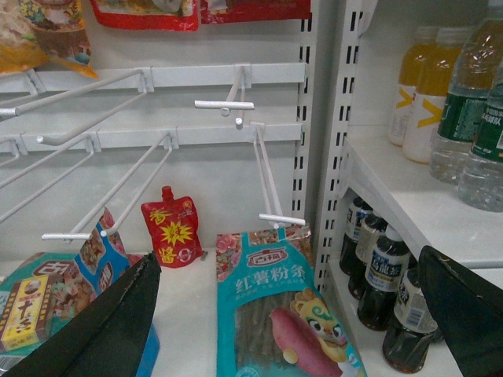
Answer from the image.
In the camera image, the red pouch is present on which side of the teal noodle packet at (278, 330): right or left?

Left.

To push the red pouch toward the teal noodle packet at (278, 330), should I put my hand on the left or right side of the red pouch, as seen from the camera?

Left.

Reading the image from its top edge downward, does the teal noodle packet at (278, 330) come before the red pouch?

No.

